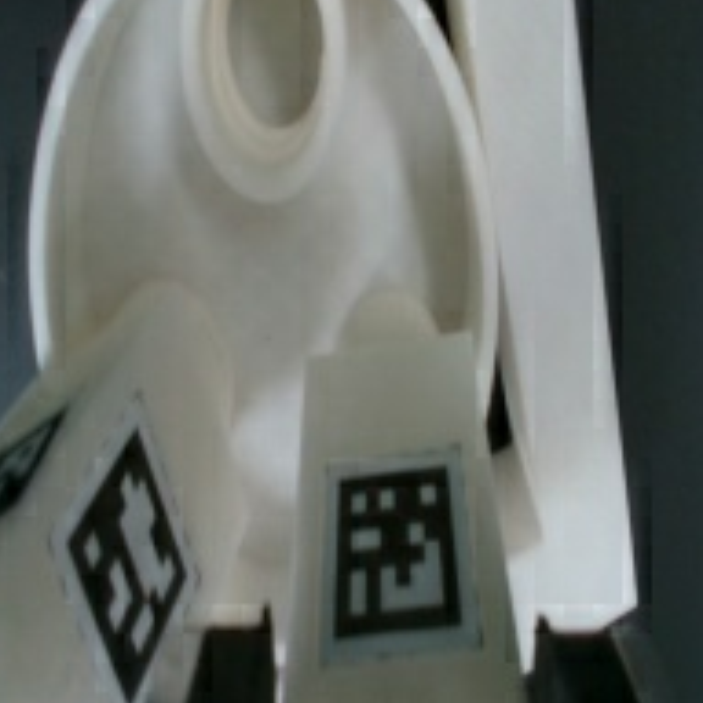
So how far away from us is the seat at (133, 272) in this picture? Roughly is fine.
Approximately 14 cm.
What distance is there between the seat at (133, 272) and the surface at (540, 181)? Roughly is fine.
Approximately 10 cm.
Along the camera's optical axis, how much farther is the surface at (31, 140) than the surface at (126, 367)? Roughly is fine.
Approximately 3 cm.
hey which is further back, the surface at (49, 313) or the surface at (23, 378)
The surface at (23, 378).
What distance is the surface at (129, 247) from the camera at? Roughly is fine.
Approximately 14 cm.
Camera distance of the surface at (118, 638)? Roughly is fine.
Approximately 10 cm.
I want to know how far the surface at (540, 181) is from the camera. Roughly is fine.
Approximately 12 cm.
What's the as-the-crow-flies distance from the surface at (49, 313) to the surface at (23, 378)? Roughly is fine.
Approximately 4 cm.
